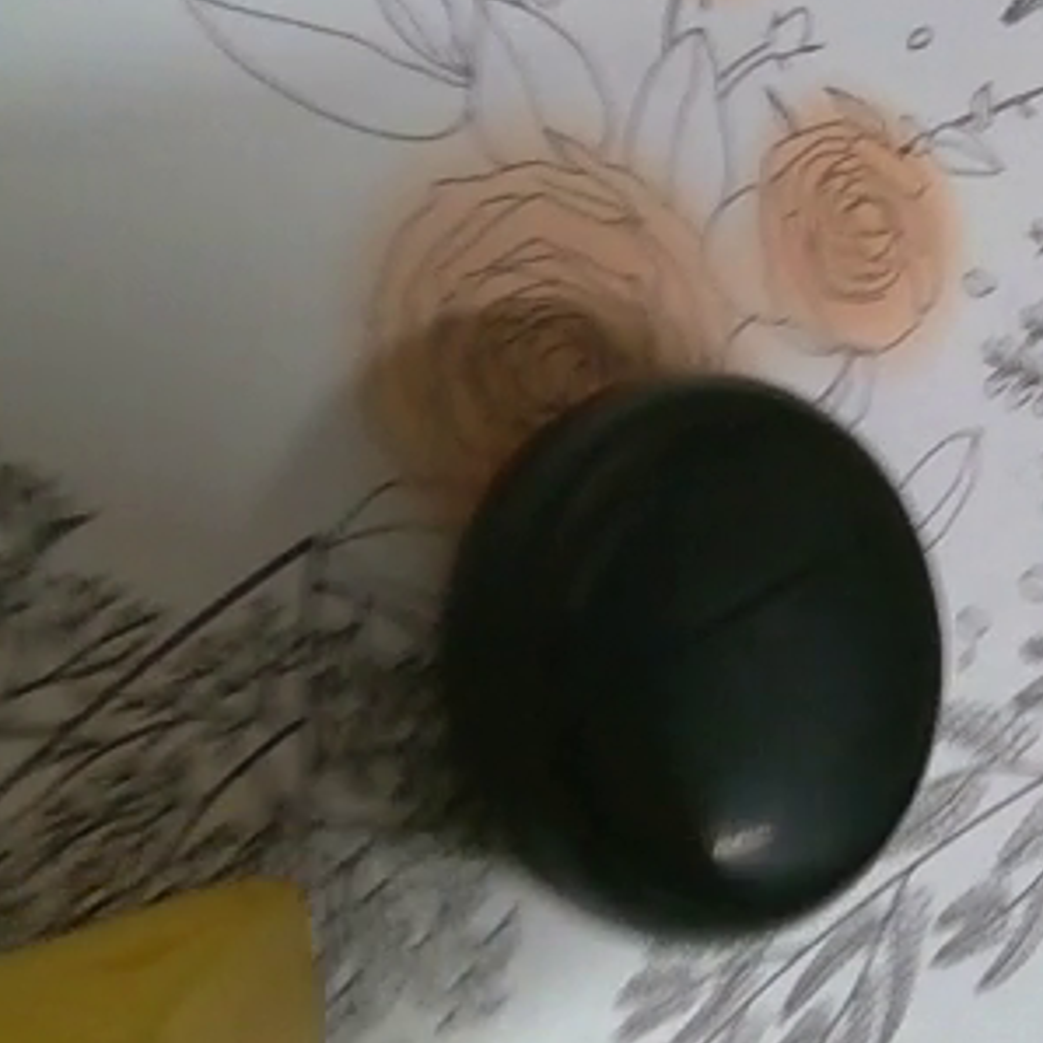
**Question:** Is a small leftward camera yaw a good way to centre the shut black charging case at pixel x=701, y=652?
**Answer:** No.

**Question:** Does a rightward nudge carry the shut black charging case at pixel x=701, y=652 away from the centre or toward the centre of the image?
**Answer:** Away from the centre.

